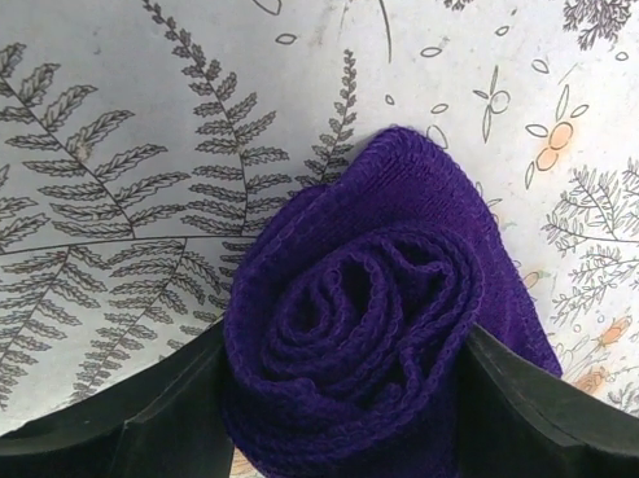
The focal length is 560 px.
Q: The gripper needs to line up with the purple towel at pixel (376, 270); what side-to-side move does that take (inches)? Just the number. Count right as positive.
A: 0.3
